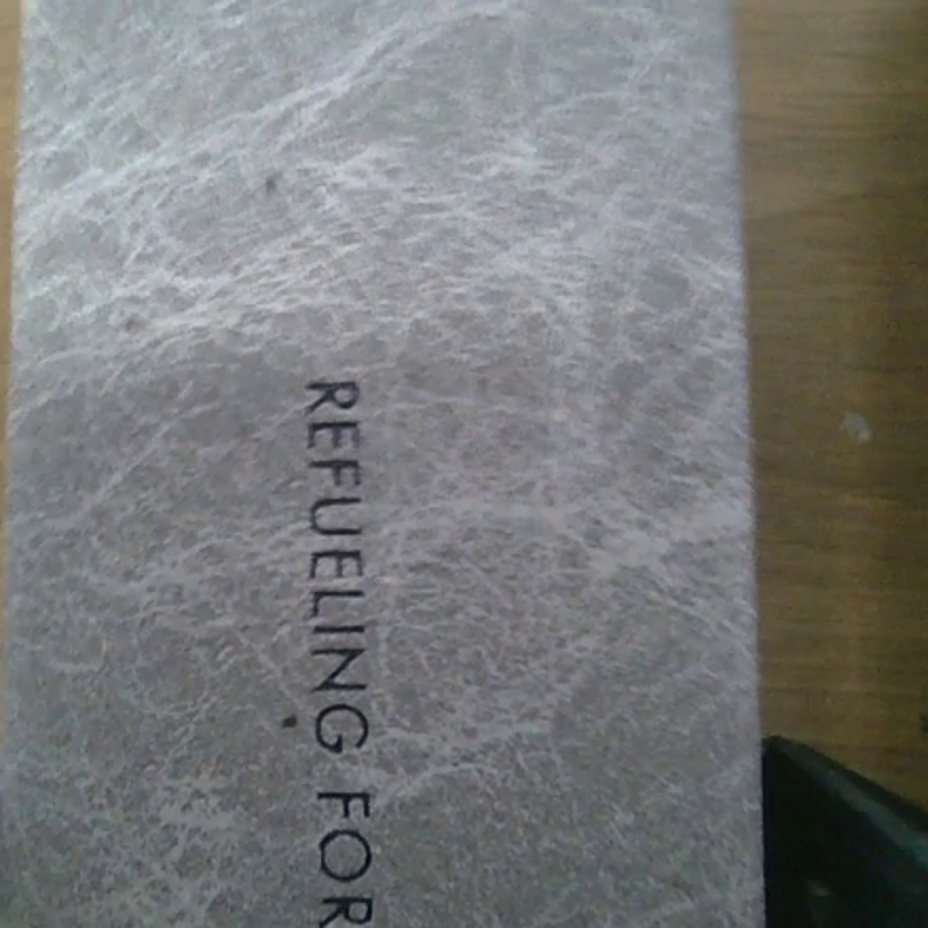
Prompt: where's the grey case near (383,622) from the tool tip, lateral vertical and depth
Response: Left 0.0 inches / up 1.3 inches / back 0.5 inches.

